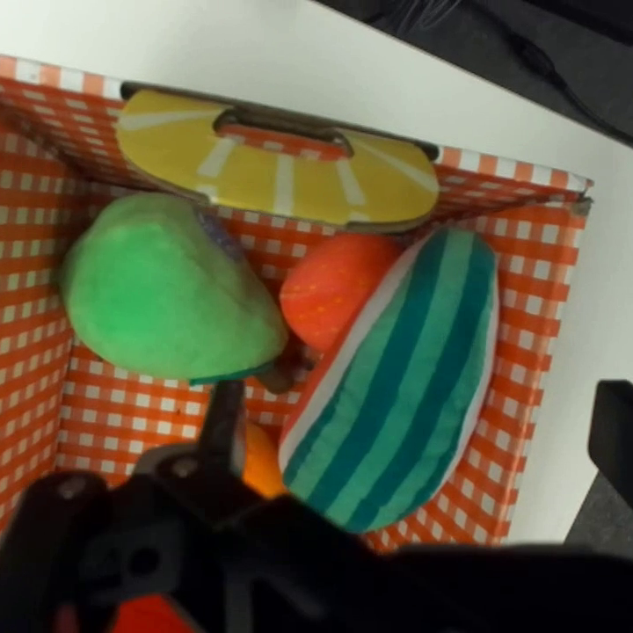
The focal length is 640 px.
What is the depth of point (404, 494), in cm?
20.6
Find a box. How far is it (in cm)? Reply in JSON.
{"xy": [13, 407], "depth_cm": 23.0}
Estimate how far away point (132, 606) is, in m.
0.233
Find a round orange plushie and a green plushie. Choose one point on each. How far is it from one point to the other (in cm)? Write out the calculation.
Round orange plushie: pixel (334, 278), depth ≈ 22.4 cm
Green plushie: pixel (170, 304), depth ≈ 20.8 cm
Gap across the image ≈ 5.5 cm
Depth gap = 22.4 − 20.8 = 1.6 cm
Distance = √(gap across the image² + depth gap²) = √(5.5² + 1.6²) = 5.7 cm
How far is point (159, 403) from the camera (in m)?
0.278
